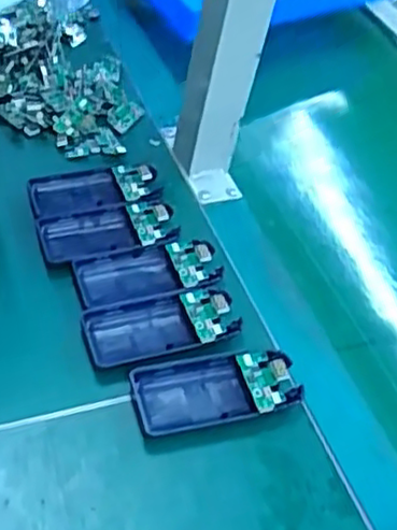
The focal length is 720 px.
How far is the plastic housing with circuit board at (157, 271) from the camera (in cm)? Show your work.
Opposite edges: (75, 288), (214, 257)
Real size ~ 10.0 cm
Apparent size = sqrt((214 - 75)**2 + (288 - 257)**2) = 142 px
Depth = focal length * real size / apparent size = 720 * 10.0 / 142 = 50.7 cm
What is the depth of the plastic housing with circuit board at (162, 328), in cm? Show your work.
Opposite edges: (84, 343), (231, 308)
Real size ~ 10.0 cm
Apparent size = sqrt((231 - 84)**2 + (343 - 308)**2) = 151 px
Depth = focal length * real size / apparent size = 720 * 10.0 / 151 = 47.7 cm
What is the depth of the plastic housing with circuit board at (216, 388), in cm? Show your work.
Opposite edges: (137, 418), (301, 385)
Real size ~ 10.4 cm
Apparent size = sqrt((301 - 137)**2 + (418 - 385)**2) = 167 px
Depth = focal length * real size / apparent size = 720 * 10.4 / 167 = 44.8 cm
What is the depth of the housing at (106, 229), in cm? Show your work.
Opposite edges: (38, 243), (173, 215)
Real size ~ 10.2 cm
Apparent size = sqrt((173 - 38)**2 + (243 - 215)**2) = 138 px
Depth = focal length * real size / apparent size = 720 * 10.2 / 138 = 53.2 cm
